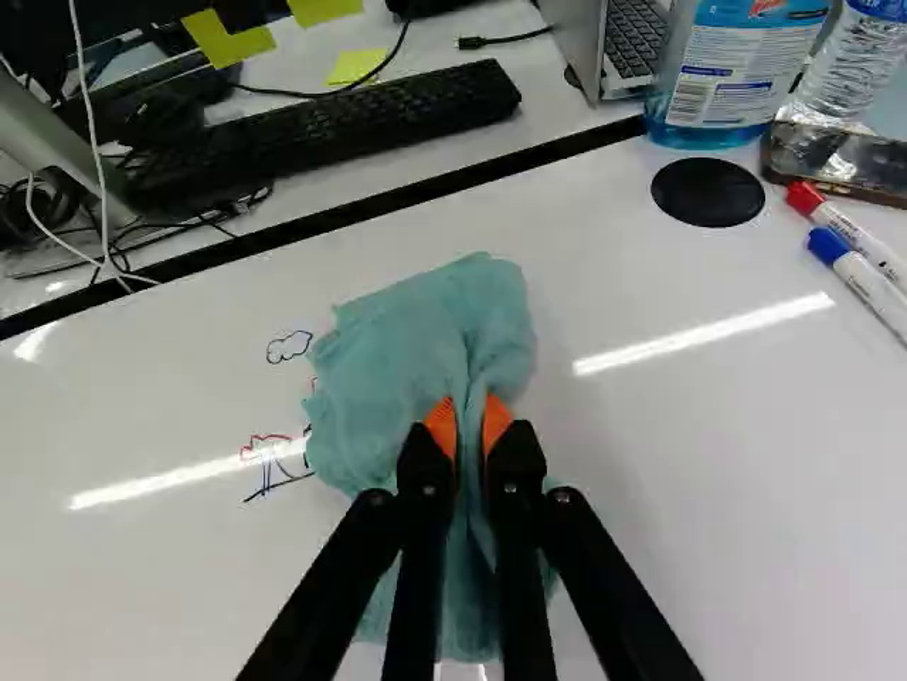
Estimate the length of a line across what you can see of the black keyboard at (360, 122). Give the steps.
Actual span ≈ 43.6 cm
Opposite edges: (129, 190), (510, 78)
Span in pixels = √((510 − 129)² + (190 − 78)²) = 397 px
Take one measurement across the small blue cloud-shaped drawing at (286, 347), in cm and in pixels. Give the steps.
Actual span ≈ 4.1 cm
Opposite edges: (266, 356), (312, 337)
Span in pixels = √((312 − 266)² + (356 − 337)²) = 50 px
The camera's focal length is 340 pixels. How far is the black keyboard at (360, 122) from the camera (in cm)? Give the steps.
Distance from the camera = focal length × actual span / span in pixels = 340 × 43.6 / 397 = 37.3 cm
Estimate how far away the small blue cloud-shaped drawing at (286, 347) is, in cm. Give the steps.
Distance from the camera = focal length × actual span / span in pixels = 340 × 4.1 / 50 = 27.9 cm
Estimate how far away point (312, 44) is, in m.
0.54
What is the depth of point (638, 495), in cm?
19.8
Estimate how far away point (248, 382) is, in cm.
27.3
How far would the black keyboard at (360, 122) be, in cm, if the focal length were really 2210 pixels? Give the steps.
Distance from the camera = focal length × actual span / span in pixels = 2210 × 43.6 / 397 = 242.7 cm
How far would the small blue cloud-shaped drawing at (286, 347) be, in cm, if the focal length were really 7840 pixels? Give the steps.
Distance from the camera = focal length × actual span / span in pixels = 7840 × 4.1 / 50 = 642.9 cm
